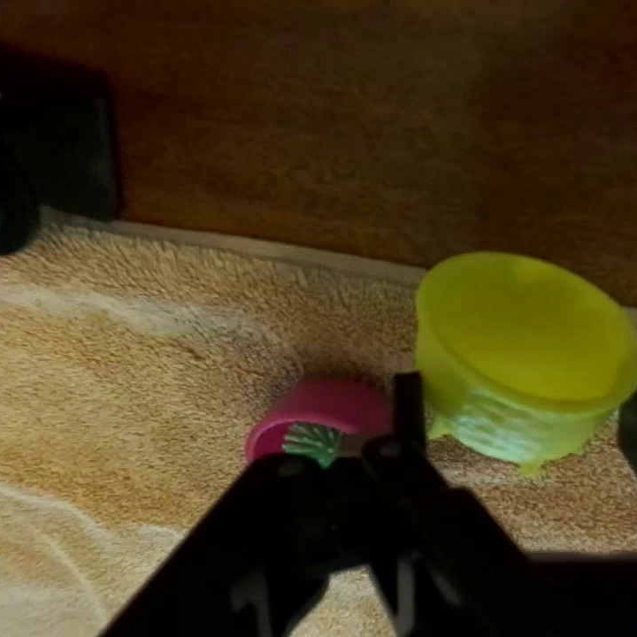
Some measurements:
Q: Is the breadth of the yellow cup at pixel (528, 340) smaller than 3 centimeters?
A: No.
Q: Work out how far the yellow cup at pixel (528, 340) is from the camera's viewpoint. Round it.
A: 15 centimeters.
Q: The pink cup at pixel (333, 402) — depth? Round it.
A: 24 centimeters.
